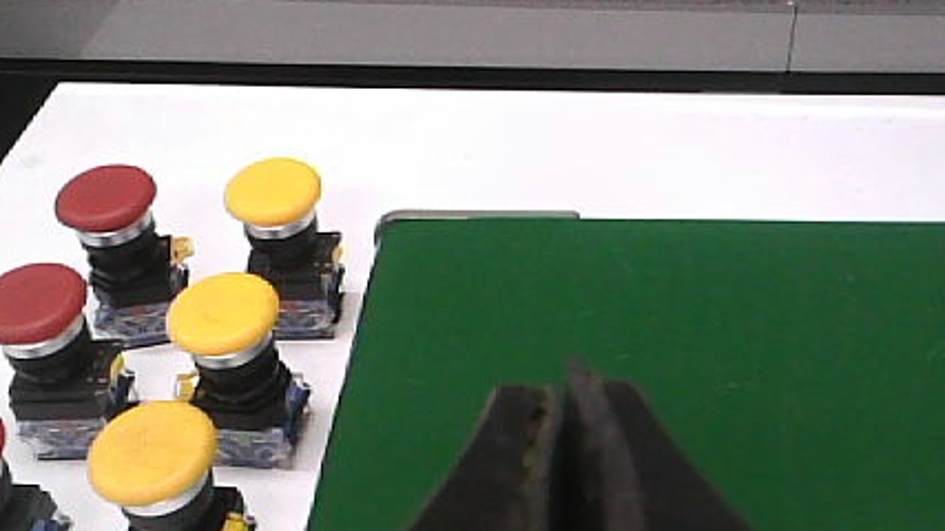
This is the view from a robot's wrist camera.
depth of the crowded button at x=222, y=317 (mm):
379
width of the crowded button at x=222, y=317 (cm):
3.7
